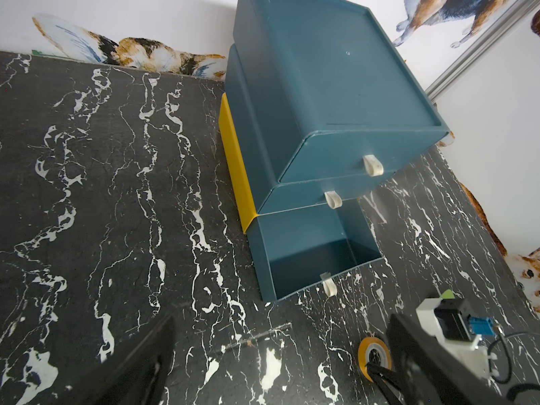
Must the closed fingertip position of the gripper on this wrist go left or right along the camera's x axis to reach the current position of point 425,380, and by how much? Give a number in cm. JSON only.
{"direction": "right", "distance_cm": 4.7}

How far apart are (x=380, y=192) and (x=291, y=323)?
1.070 ft

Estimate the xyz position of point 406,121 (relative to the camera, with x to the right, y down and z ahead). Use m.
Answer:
(0.134, -0.075, 0.213)

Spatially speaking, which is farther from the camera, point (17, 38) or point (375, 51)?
point (17, 38)

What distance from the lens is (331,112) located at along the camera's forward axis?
17.9 cm

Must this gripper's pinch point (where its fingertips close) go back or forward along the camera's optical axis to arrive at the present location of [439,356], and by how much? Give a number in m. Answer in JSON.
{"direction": "back", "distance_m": 0.026}

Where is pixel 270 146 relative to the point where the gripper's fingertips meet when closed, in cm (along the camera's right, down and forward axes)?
(-0.5, -10.0, 12.8)

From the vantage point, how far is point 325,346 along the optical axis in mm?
322

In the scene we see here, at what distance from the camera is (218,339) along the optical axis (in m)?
0.29

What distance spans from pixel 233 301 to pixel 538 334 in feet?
2.17

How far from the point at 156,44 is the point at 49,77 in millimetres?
167

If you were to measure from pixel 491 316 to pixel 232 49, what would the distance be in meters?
0.67

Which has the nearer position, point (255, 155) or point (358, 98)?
point (358, 98)

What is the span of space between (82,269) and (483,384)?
349mm

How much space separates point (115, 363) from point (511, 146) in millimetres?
845

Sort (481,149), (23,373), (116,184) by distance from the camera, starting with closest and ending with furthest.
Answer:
(23,373) → (116,184) → (481,149)

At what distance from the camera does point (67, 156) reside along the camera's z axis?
320 mm

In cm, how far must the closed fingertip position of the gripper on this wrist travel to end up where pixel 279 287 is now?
24.7

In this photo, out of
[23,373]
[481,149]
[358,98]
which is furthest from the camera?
[481,149]

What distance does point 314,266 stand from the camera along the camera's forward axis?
14.32 inches

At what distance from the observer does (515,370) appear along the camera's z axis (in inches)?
16.16

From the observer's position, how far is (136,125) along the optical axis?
0.37m

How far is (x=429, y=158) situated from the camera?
614 millimetres

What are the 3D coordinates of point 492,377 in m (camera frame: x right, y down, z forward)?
(0.288, 0.212, 0.280)

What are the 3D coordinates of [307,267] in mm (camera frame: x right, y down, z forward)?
(60, 96, 359)

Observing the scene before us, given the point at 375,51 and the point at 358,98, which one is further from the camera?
the point at 375,51

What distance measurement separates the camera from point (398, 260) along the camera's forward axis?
1.405 feet
